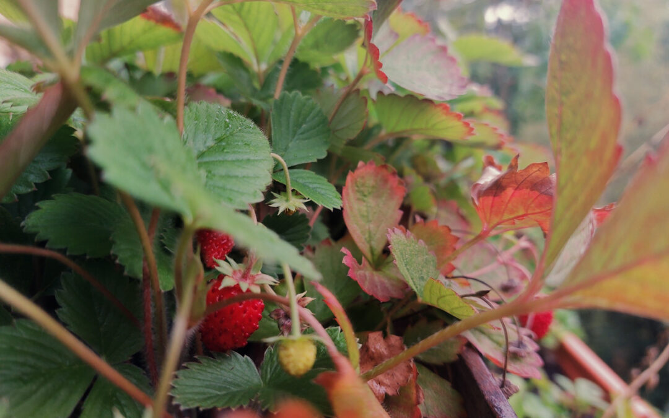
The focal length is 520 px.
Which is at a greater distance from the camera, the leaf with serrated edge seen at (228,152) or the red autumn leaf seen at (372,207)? red autumn leaf
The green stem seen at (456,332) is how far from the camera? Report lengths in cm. 11.4
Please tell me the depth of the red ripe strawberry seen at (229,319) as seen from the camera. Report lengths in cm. 13.6
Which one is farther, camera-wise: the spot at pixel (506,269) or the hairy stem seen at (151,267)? spot at pixel (506,269)
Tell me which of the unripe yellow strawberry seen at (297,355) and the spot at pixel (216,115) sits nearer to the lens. unripe yellow strawberry seen at (297,355)
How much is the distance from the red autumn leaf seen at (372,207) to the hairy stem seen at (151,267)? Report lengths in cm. 7.2
